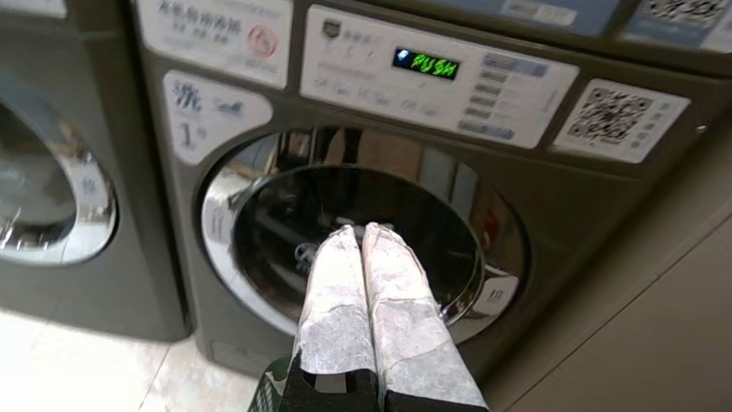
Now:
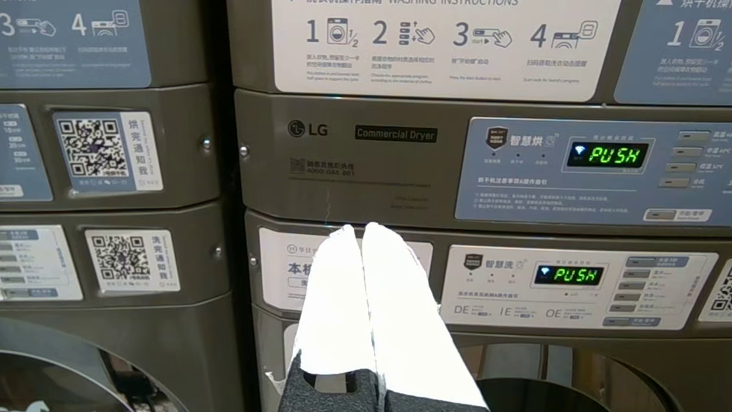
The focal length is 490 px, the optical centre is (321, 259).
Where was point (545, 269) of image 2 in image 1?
[403, 53]
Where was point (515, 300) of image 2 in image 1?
[372, 83]
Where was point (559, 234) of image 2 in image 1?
[417, 13]
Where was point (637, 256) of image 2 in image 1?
[495, 55]
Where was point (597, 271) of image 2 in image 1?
[455, 65]
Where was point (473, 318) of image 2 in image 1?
[333, 95]
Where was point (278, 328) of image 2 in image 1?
[160, 72]
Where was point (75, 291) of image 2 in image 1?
out of view
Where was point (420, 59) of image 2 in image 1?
out of view
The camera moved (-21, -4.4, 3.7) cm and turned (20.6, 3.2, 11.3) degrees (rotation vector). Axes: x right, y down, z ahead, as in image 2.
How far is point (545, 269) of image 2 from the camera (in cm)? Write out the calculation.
Match in image 1: (403, 53)
Lens distortion: small
With the camera's turn undone = (403, 53) rotated by (-20.6, -3.2, -11.3) degrees = (348, 232)
Parallax in x = 348 − 545 = -197 px
Pixels from centre = 348 − 321 = 27 px
Depth = (focal length × move right − pixels from centre × move ahead) / parallax = (490 × (-21) − 27 × 3.7) / (-197) = (-10290 − 99.9) / (-197) = -10389.9 / (-197) = 52.7 cm
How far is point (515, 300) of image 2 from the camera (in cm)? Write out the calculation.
Match in image 1: (372, 83)
Lens distortion: small
With the camera's turn undone = (372, 83) rotated by (-20.6, -3.2, -11.3) degrees = (326, 262)
Parallax in x = 326 − 515 = -189 px
Pixels from centre = 326 − 321 = 5 px
Depth = (focal length × move right − pixels from centre × move ahead) / parallax = (490 × (-21) − 5 × 3.7) / (-189) = (-10290 − 18.5) / (-189) = -10308.5 / (-189) = 54.5 cm
